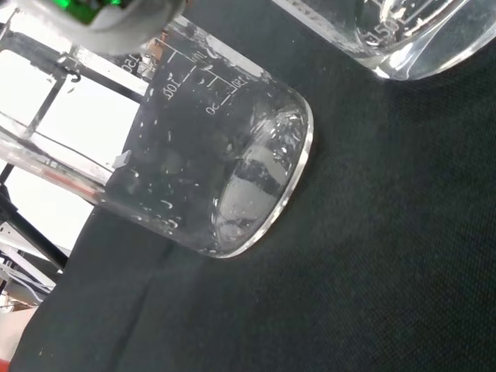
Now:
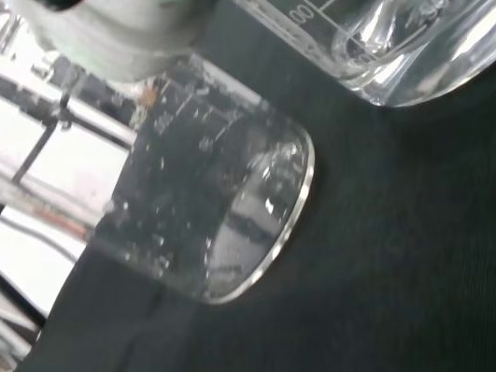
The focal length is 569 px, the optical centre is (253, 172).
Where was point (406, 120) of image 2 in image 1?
[400, 93]
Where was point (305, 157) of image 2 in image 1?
[305, 125]
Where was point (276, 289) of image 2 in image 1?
[275, 247]
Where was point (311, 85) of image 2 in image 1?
[316, 48]
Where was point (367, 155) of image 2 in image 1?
[363, 125]
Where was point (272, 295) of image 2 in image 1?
[271, 253]
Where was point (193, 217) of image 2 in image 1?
[200, 180]
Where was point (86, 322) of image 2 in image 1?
[103, 267]
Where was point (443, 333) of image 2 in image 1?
[416, 296]
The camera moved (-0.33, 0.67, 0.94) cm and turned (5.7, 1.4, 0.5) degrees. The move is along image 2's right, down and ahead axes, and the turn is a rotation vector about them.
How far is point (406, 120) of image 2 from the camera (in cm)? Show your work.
In image 1: (400, 93)
Lens distortion: small
With the camera's turn undone = (400, 93) rotated by (-5.7, -1.4, -0.5) degrees = (384, 149)
Parallax in y = 149 - 120 = 29 px
Pixels from centre = 149 - 172 = -23 px
Depth = (focal length * move down - pixels from centre * move ahead) / parallax = (569 * 0.67 - (-23) * 0.94) / 29 = (381.23 - (-21.62)) / 29 = 402.85 / 29 = 13.9 cm
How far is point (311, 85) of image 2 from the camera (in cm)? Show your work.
In image 1: (316, 48)
Lens distortion: small
With the camera's turn undone = (316, 48) rotated by (-5.7, -1.4, -0.5) degrees = (300, 106)
Parallax in y = 106 - 85 = 21 px
Pixels from centre = 106 - 172 = -66 px
Depth = (focal length * move down - pixels from centre * move ahead) / parallax = (569 * 0.67 - (-66) * 0.94) / 21 = (381.23 - (-62.04)) / 21 = 443.27 / 21 = 21.1 cm
